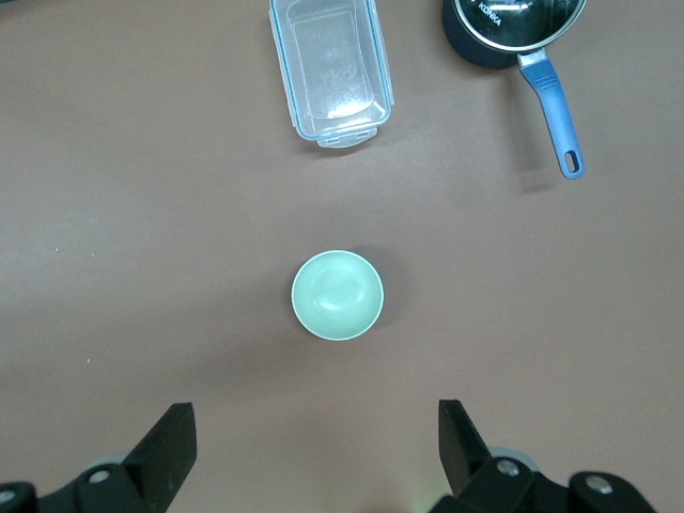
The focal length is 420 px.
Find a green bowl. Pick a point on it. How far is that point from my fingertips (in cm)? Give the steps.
Where the fingertips would meet: pixel (317, 408), depth ≈ 16.4 cm
Green bowl: pixel (338, 296), depth ≈ 63.0 cm
Ahead = object depth - fingertip depth = 63.0 - 16.4 = 46.6 cm
Right of the fingertips ≈ 0.1 cm
Down from the fingertips ≈ -0.1 cm
Total distance = √(ahead² + right² + down²) = √(46.6² + 0.1² + (-0.1)²) = 46.6 cm
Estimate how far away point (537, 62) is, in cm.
54.3
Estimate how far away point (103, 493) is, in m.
0.097
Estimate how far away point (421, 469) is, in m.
0.672
